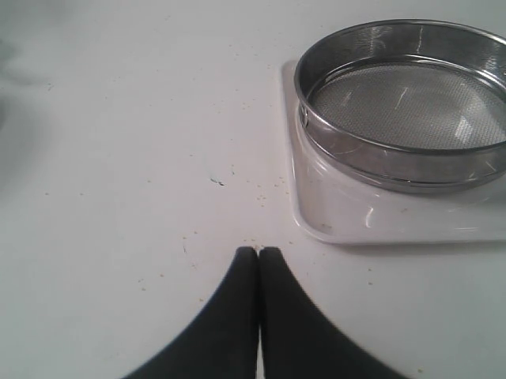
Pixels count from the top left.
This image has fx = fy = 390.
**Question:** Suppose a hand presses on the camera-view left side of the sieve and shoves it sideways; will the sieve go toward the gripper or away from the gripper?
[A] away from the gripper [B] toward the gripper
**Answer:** A

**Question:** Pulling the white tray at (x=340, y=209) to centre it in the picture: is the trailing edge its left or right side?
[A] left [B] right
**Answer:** B

